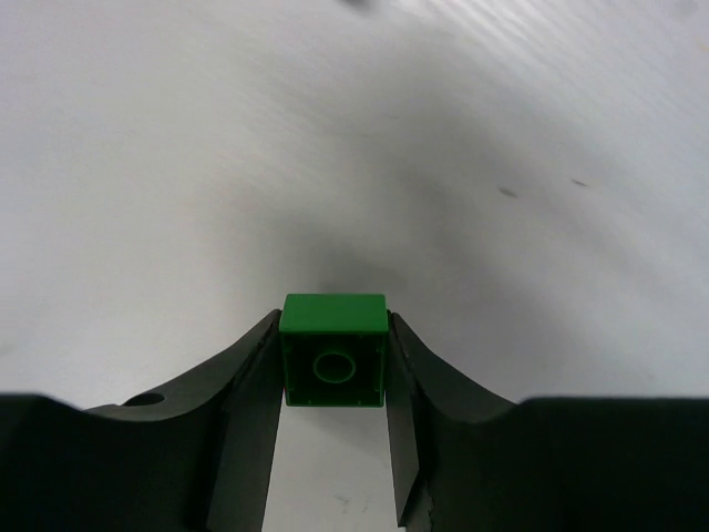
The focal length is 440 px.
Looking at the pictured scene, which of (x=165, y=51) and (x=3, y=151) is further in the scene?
(x=3, y=151)

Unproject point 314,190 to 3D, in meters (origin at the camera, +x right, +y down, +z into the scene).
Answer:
(-0.014, -0.029, 0.152)

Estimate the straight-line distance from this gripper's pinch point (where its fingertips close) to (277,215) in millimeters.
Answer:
44

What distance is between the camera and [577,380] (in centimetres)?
17.3

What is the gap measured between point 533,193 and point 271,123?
0.294 feet

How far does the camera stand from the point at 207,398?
0.074 meters

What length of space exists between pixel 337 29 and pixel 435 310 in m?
0.102

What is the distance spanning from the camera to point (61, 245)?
0.179 meters

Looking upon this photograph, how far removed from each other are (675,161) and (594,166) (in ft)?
0.077

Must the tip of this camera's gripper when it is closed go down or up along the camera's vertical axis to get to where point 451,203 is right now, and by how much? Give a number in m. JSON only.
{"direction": "up", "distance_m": 0.040}

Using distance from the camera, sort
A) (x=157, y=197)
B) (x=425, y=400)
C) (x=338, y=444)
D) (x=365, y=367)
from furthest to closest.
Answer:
(x=338, y=444)
(x=157, y=197)
(x=365, y=367)
(x=425, y=400)

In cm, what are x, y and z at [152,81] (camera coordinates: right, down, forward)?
(-6.7, -6.4, 14.3)

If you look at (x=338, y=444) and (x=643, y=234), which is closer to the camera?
(x=643, y=234)

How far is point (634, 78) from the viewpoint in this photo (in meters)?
0.124

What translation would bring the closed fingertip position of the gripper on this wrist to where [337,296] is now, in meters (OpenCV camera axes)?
(0.001, -0.009, -0.010)

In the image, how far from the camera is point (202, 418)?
0.208 feet

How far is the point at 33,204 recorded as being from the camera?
0.172 m

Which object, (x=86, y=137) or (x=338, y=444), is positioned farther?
(x=338, y=444)

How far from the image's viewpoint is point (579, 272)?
6.00 inches

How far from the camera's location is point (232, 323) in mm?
185

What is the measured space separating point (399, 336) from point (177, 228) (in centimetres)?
10.1

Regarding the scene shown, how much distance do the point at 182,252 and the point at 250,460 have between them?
10.4cm

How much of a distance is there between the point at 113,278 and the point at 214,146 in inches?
3.06

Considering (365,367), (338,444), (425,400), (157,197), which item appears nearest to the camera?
(425,400)

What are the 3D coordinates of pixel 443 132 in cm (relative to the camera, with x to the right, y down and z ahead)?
(2.8, -4.5, 13.8)

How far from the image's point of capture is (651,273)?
0.149 meters

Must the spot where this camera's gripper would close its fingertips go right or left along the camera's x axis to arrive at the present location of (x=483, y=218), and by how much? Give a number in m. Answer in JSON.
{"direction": "right", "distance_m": 0.050}
